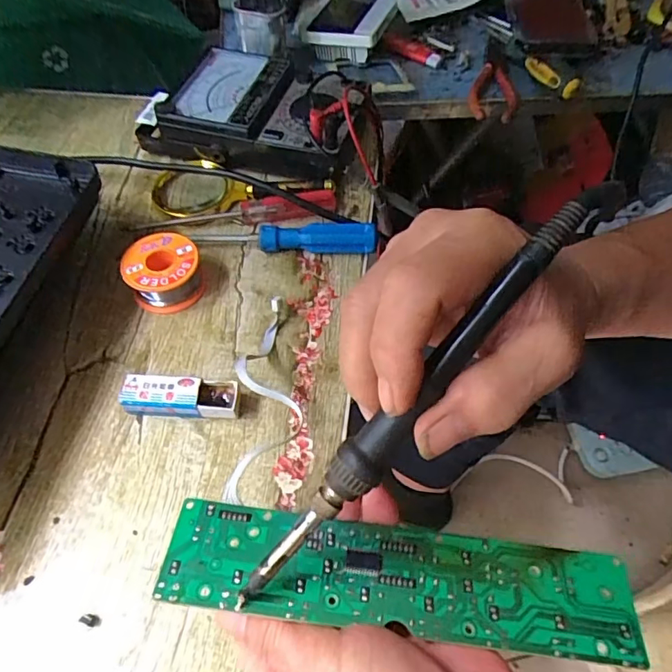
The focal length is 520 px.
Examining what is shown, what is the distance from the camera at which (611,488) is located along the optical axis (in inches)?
30.60

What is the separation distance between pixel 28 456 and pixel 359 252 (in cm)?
26.5

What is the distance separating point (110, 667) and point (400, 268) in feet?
0.811

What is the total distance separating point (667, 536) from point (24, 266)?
2.799ft

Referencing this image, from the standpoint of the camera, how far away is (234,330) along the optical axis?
14.76 inches

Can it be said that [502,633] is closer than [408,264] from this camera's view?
No

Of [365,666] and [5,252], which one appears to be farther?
[5,252]

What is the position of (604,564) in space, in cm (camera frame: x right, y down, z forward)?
(12.4, 10.6, 24.1)

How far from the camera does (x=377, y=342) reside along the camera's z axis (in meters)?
0.189

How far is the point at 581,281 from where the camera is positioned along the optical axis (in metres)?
0.245

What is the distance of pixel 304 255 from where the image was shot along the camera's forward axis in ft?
1.347

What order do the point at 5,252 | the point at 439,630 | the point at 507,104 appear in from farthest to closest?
1. the point at 507,104
2. the point at 5,252
3. the point at 439,630

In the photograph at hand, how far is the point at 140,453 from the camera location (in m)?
0.324

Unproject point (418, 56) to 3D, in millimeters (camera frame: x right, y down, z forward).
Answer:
(95, -320, 596)

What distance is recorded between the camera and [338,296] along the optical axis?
0.391m

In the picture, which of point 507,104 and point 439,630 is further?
point 507,104

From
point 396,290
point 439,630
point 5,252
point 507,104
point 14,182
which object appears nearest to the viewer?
point 396,290

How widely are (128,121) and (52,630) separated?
43.3cm

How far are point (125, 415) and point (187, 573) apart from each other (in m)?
0.140

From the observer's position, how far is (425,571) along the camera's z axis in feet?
0.771

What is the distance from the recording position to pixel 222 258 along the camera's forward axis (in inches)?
16.29

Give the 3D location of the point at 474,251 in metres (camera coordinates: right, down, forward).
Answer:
(0.051, -0.031, 0.190)

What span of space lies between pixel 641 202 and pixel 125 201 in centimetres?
88.0
